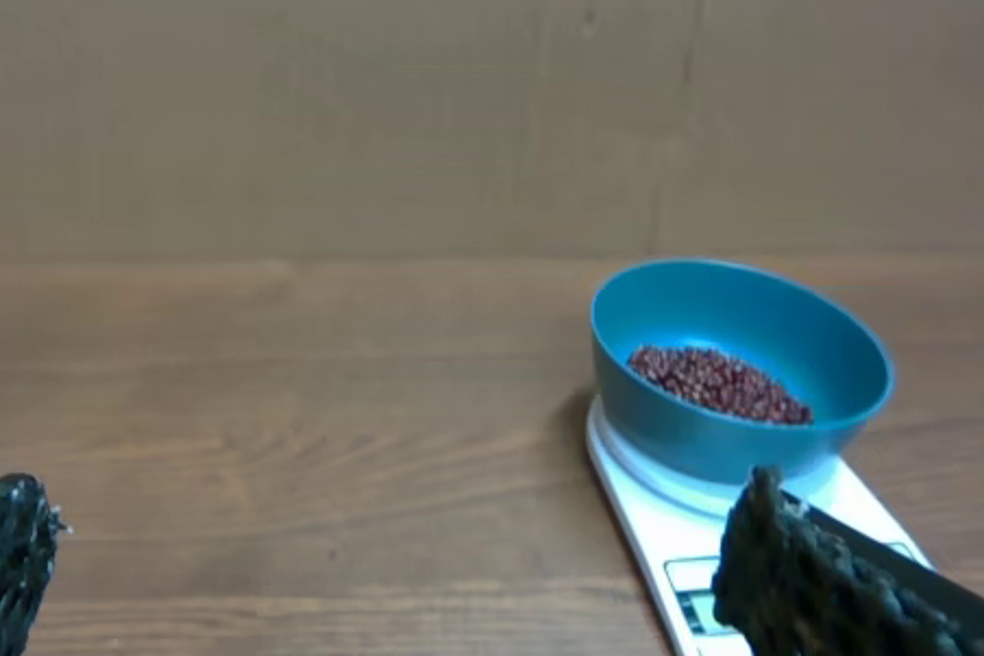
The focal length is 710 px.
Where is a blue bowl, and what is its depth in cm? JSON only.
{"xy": [680, 304], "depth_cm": 49.9}
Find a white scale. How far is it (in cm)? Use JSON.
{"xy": [669, 504], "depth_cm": 40.9}
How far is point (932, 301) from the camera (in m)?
0.66
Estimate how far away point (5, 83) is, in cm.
60.9
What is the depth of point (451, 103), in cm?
64.4
